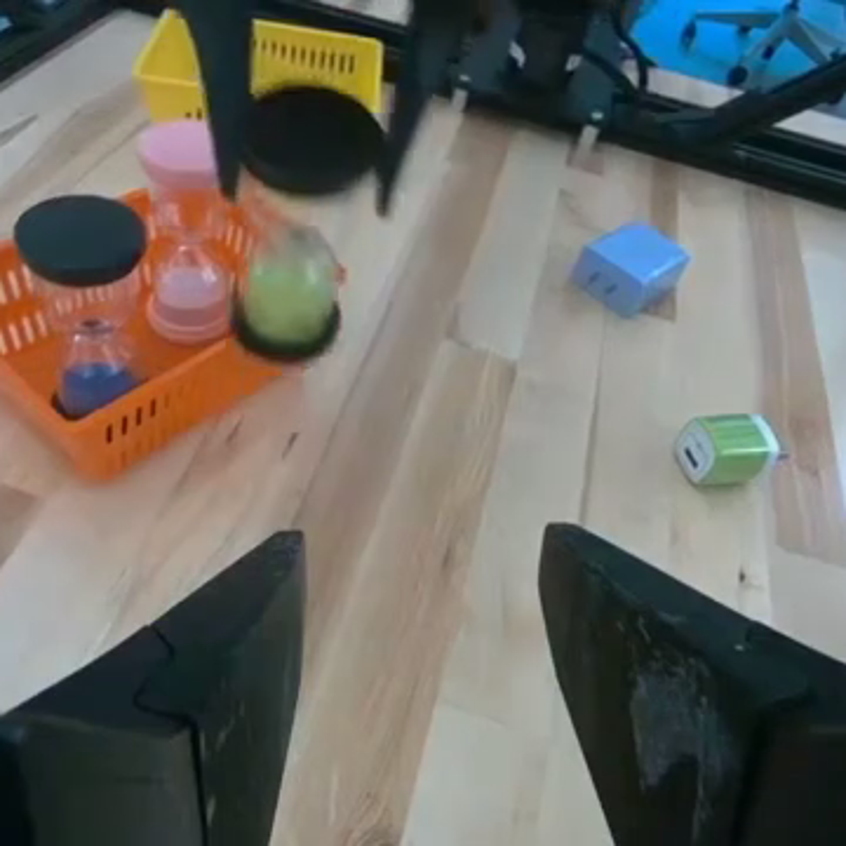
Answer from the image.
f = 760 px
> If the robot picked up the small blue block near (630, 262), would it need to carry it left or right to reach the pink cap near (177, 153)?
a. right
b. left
b. left
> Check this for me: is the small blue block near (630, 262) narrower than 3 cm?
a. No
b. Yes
a. No
